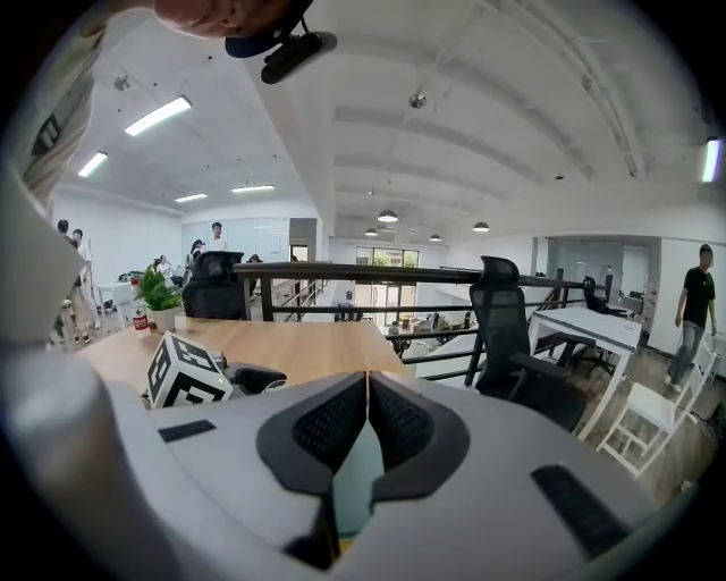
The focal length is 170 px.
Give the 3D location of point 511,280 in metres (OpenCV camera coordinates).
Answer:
(0.926, -0.053, 0.915)

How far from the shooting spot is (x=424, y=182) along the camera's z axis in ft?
15.53

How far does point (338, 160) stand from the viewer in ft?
12.82

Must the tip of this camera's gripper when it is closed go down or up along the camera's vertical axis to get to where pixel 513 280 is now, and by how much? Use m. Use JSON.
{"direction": "up", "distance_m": 0.107}

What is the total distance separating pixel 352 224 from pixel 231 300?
23.560 ft

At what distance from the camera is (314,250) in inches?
221.39

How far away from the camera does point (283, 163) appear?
12.686 feet

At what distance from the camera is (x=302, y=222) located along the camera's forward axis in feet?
17.30

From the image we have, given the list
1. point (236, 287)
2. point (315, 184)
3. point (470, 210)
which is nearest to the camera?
point (236, 287)

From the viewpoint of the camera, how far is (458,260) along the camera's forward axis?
7386 mm

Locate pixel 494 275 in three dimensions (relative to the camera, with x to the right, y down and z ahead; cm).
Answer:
(75.0, -8.2, 88.0)

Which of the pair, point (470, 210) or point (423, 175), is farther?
point (470, 210)

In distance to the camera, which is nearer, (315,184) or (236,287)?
(236,287)

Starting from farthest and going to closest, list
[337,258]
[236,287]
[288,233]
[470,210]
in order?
[337,258] → [470,210] → [288,233] → [236,287]

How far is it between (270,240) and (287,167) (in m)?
2.30

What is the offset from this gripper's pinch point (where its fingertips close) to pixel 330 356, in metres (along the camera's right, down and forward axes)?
(-0.106, 0.158, 0.401)

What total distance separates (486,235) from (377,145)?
5.16 metres

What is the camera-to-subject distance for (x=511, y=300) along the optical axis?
0.90 m

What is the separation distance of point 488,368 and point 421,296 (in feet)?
28.51

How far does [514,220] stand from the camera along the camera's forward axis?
456.9 cm

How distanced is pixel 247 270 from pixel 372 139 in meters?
3.98

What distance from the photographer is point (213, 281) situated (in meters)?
0.77

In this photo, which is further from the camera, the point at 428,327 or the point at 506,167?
the point at 428,327

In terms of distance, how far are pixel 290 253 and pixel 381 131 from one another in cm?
446.3

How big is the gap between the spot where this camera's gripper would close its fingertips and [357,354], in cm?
45.3

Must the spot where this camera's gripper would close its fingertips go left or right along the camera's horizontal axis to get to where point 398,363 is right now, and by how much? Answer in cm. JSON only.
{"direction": "right", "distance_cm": 10.1}

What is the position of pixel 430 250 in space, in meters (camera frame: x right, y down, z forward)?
(3.089, -1.896, 7.974)
